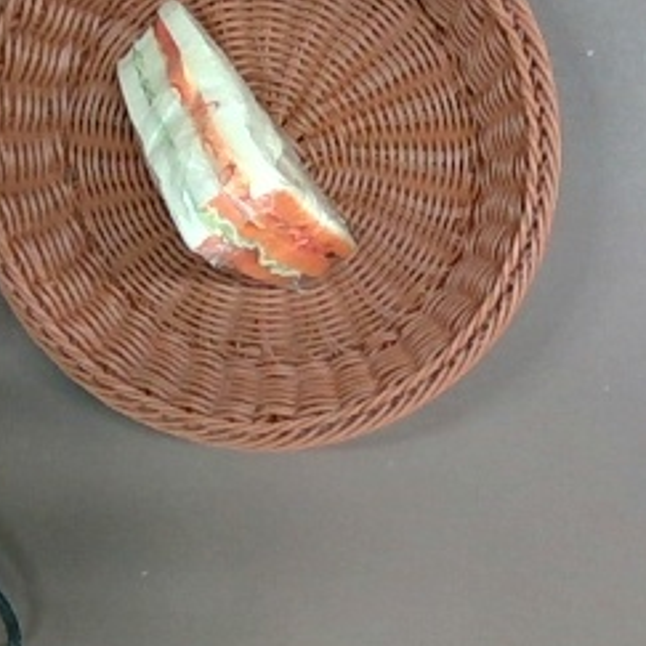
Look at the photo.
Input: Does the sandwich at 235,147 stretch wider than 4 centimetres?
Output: yes
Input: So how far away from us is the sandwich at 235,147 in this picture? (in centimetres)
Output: approximately 44.4 centimetres
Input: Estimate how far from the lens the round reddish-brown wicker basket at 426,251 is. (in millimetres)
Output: approximately 546 millimetres
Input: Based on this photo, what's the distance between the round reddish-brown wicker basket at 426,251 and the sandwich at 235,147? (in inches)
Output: approximately 5.3 inches
